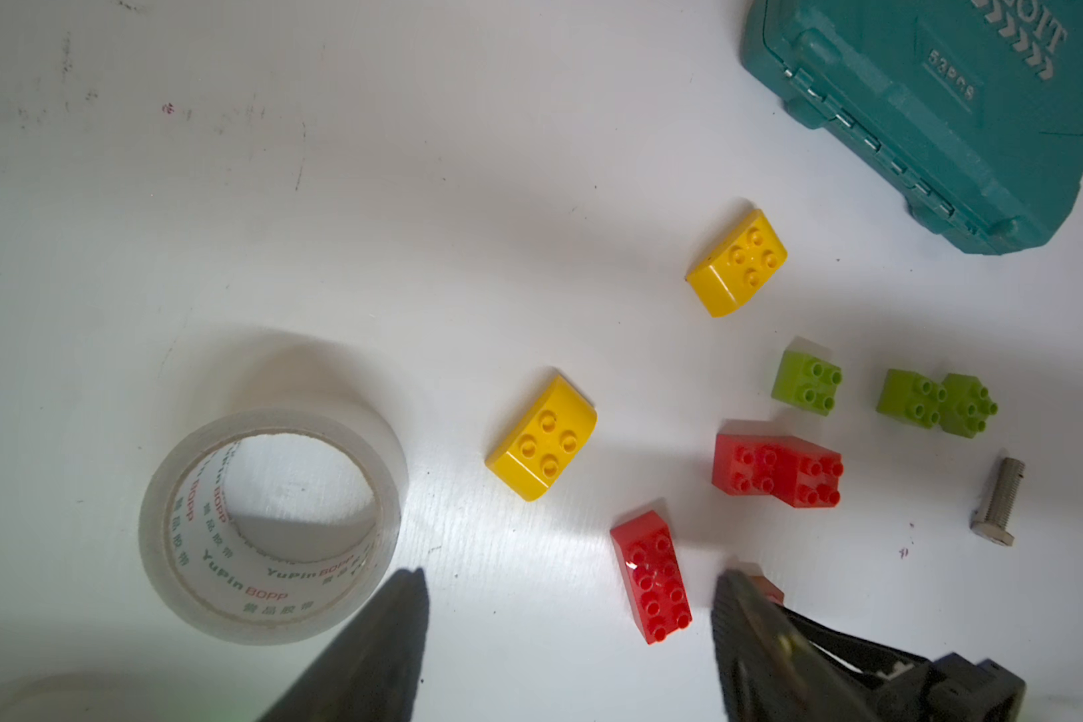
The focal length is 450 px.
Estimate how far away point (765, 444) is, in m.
0.281
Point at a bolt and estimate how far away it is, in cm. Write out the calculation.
Pixel: (992, 526)
Endpoints: (991, 540), (1003, 459)
Size in the image = √((1003 − 991)² + (540 − 459)²) = 82 px
True size ≈ 6.3 cm
Distance = focal length × true size ÷ size in the image = 450 × 6.3 ÷ 82 = 34.6 cm
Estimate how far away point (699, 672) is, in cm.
29.8
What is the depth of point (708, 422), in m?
0.288
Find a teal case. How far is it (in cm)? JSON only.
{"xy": [952, 52], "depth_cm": 25.4}
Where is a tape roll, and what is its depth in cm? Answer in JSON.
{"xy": [255, 595], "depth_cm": 19.5}
